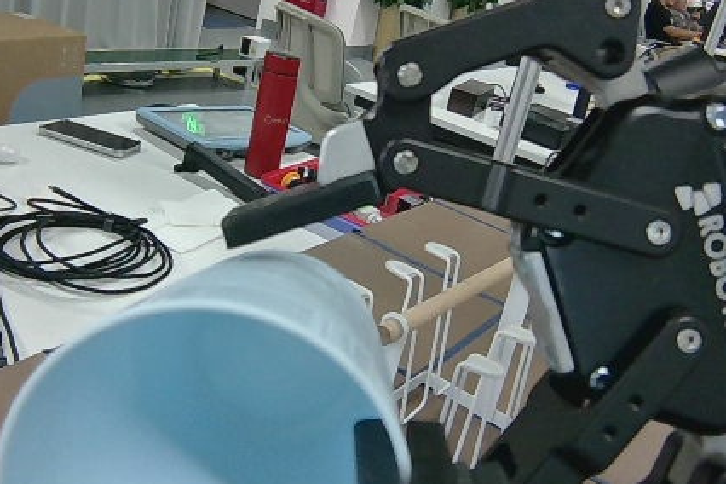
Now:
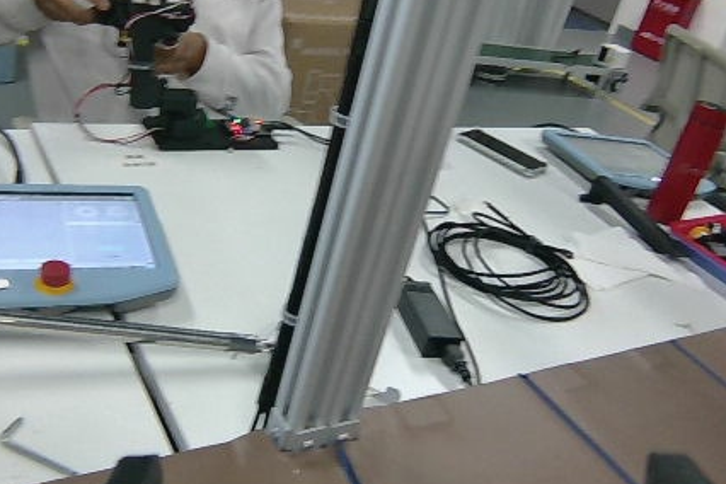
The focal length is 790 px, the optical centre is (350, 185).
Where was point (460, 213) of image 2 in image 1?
[26, 205]
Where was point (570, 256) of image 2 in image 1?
[147, 223]
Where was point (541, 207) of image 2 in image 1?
[128, 184]
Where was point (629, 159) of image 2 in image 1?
[229, 124]
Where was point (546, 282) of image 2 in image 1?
[120, 254]
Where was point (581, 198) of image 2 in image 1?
[176, 169]
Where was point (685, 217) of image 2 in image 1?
[280, 167]
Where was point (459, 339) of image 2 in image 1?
out of view
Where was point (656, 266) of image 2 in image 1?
hidden
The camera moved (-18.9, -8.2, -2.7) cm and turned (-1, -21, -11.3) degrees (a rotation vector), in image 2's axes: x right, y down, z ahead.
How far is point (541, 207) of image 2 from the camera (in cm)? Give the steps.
Same point in image 1: (128, 184)
Lens distortion: small
Without the rotation = (128, 184) rotated by (1, 21, 11.3) degrees = (427, 156)
Disparity in x = 427 − 541 = -114 px
Pixels from centre = 427 − 350 = 77 px
Depth = (focal length × move right − pixels from centre × move ahead) ÷ disparity = (790 × (-18.9) − 77 × (-2.7)) ÷ (-114) = (-14931 − (-207.9)) ÷ (-114) = -14723.1 ÷ (-114) = 129.2 cm
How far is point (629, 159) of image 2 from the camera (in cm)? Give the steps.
Same point in image 1: (229, 124)
Lens distortion: small
Without the rotation = (229, 124) rotated by (1, 21, 11.3) degrees = (536, 115)
Disparity in x = 536 − 629 = -93 px
Pixels from centre = 536 − 350 = 186 px
Depth = (focal length × move right − pixels from centre × move ahead) ÷ disparity = (790 × (-18.9) − 186 × (-2.7)) ÷ (-93) = (-14931 − (-502.2)) ÷ (-93) = -14428.8 ÷ (-93) = 155.1 cm
